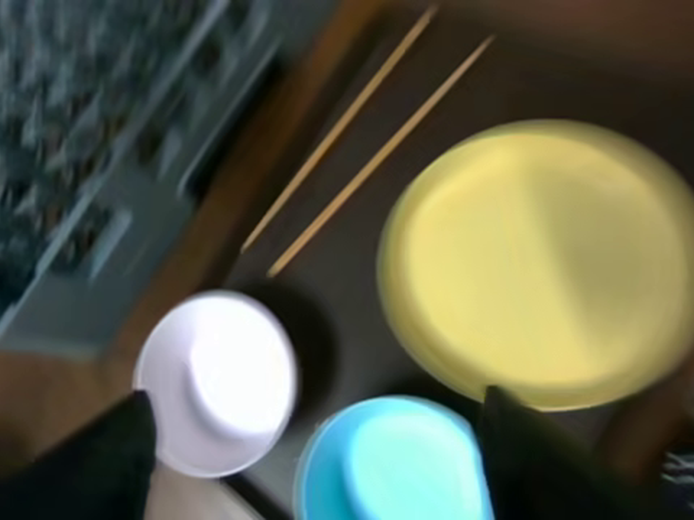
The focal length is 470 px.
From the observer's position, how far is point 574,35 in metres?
0.361

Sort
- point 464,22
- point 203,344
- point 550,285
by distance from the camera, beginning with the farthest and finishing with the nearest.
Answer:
point 464,22
point 203,344
point 550,285

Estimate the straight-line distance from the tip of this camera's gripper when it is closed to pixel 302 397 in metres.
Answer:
0.258

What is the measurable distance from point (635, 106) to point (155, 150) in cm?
34.0

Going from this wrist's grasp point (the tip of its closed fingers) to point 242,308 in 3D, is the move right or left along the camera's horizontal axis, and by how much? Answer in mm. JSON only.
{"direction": "left", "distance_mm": 65}

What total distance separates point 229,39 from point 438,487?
340mm

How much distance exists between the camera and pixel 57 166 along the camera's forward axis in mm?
427

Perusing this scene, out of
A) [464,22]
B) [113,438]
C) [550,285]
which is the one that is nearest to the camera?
[113,438]

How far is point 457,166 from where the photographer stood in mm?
341

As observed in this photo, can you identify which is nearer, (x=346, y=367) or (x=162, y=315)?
(x=346, y=367)

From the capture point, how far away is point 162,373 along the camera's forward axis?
33.9 centimetres

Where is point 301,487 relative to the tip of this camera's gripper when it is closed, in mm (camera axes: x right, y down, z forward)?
(-20, 106, 192)

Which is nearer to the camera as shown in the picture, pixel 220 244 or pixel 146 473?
pixel 146 473

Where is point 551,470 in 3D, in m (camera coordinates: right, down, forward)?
(0.028, 0.029, 0.067)

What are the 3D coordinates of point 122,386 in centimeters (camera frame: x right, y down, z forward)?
(-19.0, 10.7, 38.1)

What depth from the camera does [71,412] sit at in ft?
1.273

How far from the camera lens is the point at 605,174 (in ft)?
1.050

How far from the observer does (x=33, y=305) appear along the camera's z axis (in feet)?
1.013

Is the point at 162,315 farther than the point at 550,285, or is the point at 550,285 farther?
the point at 162,315

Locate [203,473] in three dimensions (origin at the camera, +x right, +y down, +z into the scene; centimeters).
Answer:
(-9.5, 14.1, 30.3)

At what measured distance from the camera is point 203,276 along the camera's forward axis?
38.4cm

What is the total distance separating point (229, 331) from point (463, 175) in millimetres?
204

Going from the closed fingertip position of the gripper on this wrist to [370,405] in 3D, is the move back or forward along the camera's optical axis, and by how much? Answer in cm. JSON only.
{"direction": "forward", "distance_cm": 19.4}

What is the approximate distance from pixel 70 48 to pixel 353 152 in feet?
1.076

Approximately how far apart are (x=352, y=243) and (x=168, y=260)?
162 mm

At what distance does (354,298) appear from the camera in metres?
0.351

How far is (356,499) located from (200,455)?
0.111 metres
